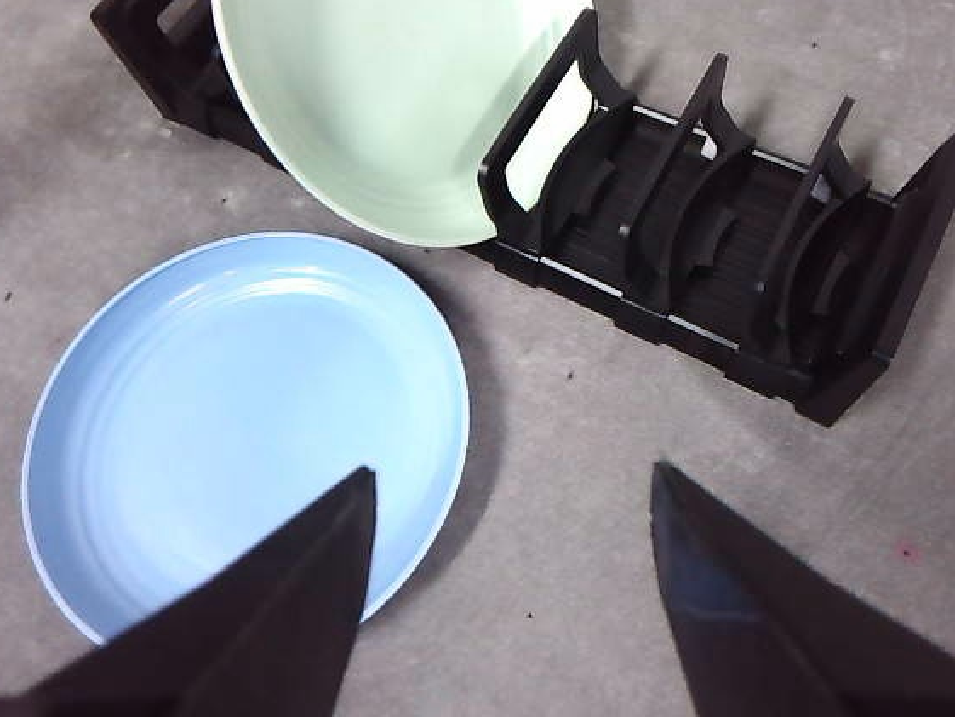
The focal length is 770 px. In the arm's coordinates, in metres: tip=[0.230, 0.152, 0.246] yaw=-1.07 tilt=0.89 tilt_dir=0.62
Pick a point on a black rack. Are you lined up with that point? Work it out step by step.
Black rack: at (746, 258)
Where the gripper would land, going straight down: (585, 642)
Error right in the image ~ 0.086 m
Error up in the image ~ 0.172 m
Image right, in the arm's axes = (cos(yaw), sin(yaw)) = (cos(-1.07), sin(-1.07)) = (0.480, -0.877)
Image up, in the arm's axes = (-sin(yaw), cos(yaw)) = (0.877, 0.480)
Move = error right * image right + error up * image up = 0.086 * (0.480, -0.877) + 0.172 * (0.877, 0.480) = (0.192, 0.007) m
Goal = tip + move = (0.230, 0.152) + (0.192, 0.007) = (0.422, 0.159) m
Length of the move = sqrt(0.192**2 + 0.007**2) = 0.192 m
Lined up (within 0.02 m)? 0.192 >= 0.02, so no
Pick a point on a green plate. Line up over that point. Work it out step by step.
Green plate: at (387, 28)
Where the gripper would land, going straight down: (585, 642)
Error right in the image ~ -0.077 m
Error up in the image ~ 0.253 m
Image right, in the arm's axes = (cos(yaw), sin(yaw)) = (cos(-1.07), sin(-1.07)) = (0.480, -0.877)
Image up, in the arm's axes = (-sin(yaw), cos(yaw)) = (0.877, 0.480)
Move = error right * image right + error up * image up = -0.077 * (0.480, -0.877) + 0.253 * (0.877, 0.480) = (0.185, 0.189) m
Goal = tip + move = (0.230, 0.152) + (0.185, 0.189) = (0.415, 0.341) m
Length of the move = sqrt(0.185**2 + 0.189**2) = 0.264 m
Already lined up (within 0.02 m)? 0.264 >= 0.02, so no
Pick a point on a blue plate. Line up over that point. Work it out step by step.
Blue plate: at (269, 363)
Where the gripper would land, going straight down: (585, 642)
Error right in the image ~ -0.148 m
Error up in the image ~ 0.123 m
Image right, in the arm's axes = (cos(yaw), sin(yaw)) = (cos(-1.07), sin(-1.07)) = (0.480, -0.877)
Image up, in the arm's axes = (-sin(yaw), cos(yaw)) = (0.877, 0.480)
Move = error right * image right + error up * image up = -0.148 * (0.480, -0.877) + 0.123 * (0.877, 0.480) = (0.037, 0.189) m
Goal = tip + move = (0.230, 0.152) + (0.037, 0.189) = (0.267, 0.341) m
Length of the move = sqrt(0.037**2 + 0.189**2) = 0.193 m
Already lined up (within 0.02 m)? 0.193 >= 0.02, so no
